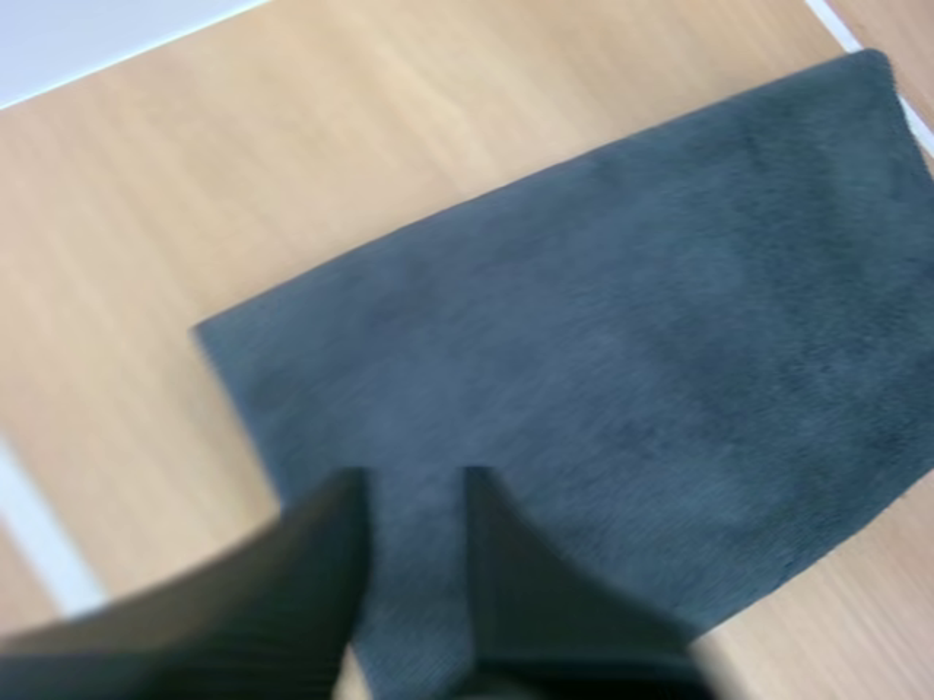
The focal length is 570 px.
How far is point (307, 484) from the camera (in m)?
0.202
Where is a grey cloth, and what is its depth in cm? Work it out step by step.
Pixel: (673, 328)
Edges: (533, 175), (716, 623)
Size in pixels = √((716 - 533)² + (623 - 175)²) = 484 px
Actual size ≈ 19.6 cm
Depth = focal length × actual size / size in pixels = 570 × 19.6 / 484 = 23.1 cm
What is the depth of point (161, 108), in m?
0.222
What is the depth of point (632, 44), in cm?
28.0
